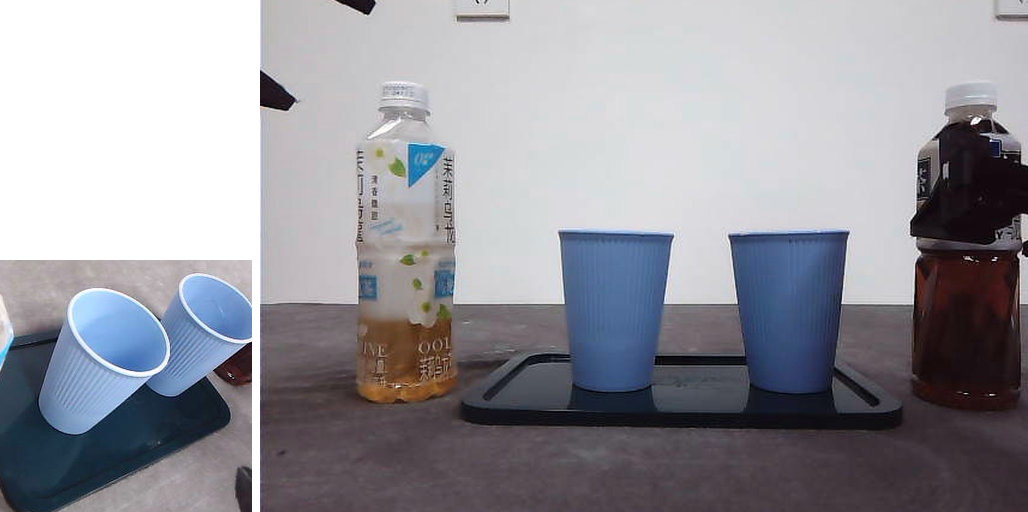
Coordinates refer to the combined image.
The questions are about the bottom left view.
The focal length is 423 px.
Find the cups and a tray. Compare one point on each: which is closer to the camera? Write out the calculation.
Cups: pixel (99, 361), depth ≈ 28.3 cm
Tray: pixel (66, 473), depth ≈ 34.6 cm
Compare the depths: 28.3 < 34.6
Closer to the camera: cups
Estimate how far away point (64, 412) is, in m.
0.343
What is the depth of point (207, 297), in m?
0.416
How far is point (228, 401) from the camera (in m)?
0.487
